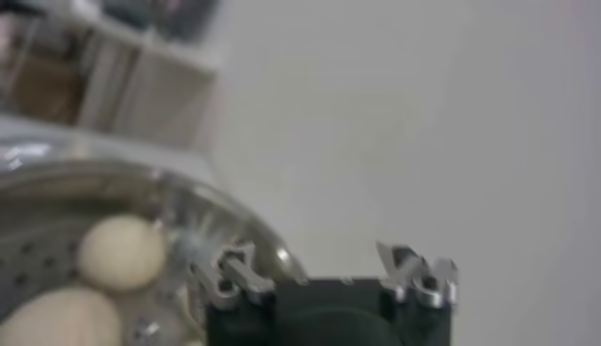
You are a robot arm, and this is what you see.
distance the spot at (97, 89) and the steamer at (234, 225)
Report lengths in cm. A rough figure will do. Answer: 157
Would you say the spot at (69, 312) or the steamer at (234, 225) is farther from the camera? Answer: steamer at (234, 225)
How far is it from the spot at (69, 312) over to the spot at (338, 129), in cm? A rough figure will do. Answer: 49
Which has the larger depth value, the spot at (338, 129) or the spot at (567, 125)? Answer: spot at (338, 129)
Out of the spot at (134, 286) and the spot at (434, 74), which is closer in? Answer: spot at (134, 286)
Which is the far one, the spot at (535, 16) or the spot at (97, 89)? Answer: spot at (97, 89)
